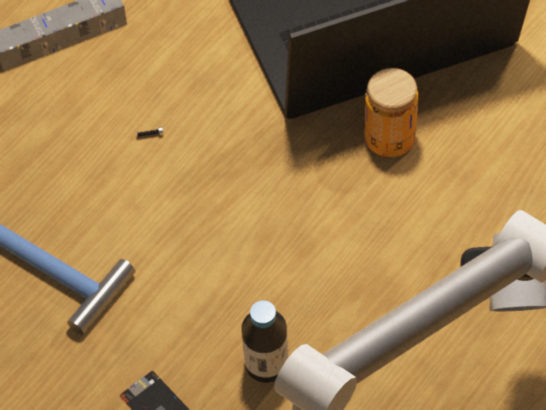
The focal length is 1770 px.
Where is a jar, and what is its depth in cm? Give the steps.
Location: (391, 113)
Edge pixels: (365, 112), (416, 112)
Size in pixels = 416 - 365 = 51 px
True size ≈ 6.7 cm
Depth = focal length · true size / size in pixels = 1770 · 6.7 / 51 = 232.5 cm
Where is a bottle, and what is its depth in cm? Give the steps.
Location: (264, 342)
Edge pixels: (242, 342), (287, 340)
Size in pixels = √((287 - 242)² + (342 - 340)²) = 45 px
True size ≈ 5.5 cm
Depth = focal length · true size / size in pixels = 1770 · 5.5 / 45 = 216.3 cm
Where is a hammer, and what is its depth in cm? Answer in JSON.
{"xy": [72, 278], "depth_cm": 228.4}
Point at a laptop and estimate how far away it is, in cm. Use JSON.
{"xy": [367, 42], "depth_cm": 232.1}
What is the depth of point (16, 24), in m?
2.490
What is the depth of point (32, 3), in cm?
256.5
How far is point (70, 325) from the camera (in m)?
2.261
